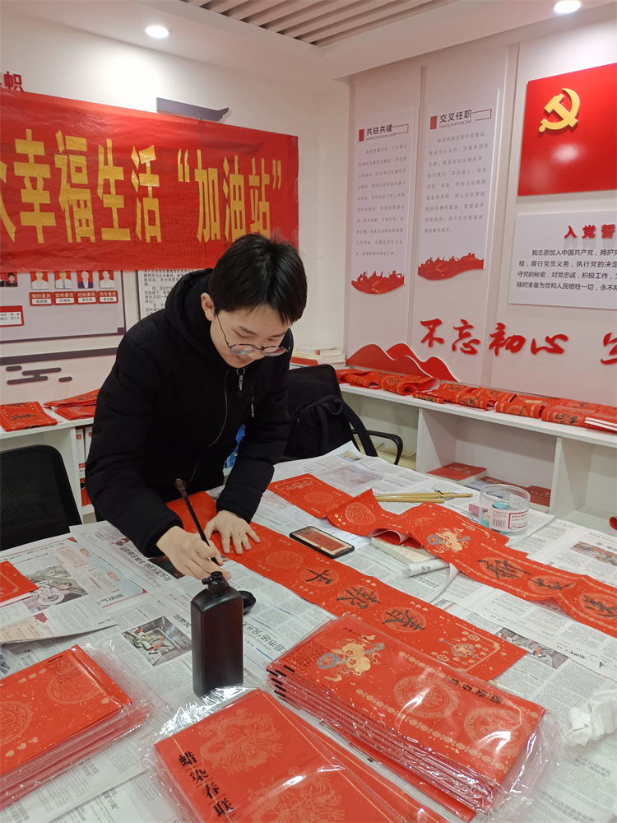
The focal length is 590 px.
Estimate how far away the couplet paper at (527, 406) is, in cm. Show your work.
Edges: (494, 408), (553, 400)
Actual span ≈ 25.4 cm
Span in the image = sqrt((553 - 494)^2 + (408 - 400)^2) = 60 px
Distance from the camera = focal length * actual span / span in the image = 590 * 25.4 / 60 = 249.8 cm
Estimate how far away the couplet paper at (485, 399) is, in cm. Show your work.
Edges: (455, 403), (515, 393)
Actual span ≈ 27.6 cm
Span in the image = sqrt((515 - 455)^2 + (403 - 393)^2) = 61 px
Distance from the camera = focal length * actual span / span in the image = 590 * 27.6 / 61 = 267.0 cm
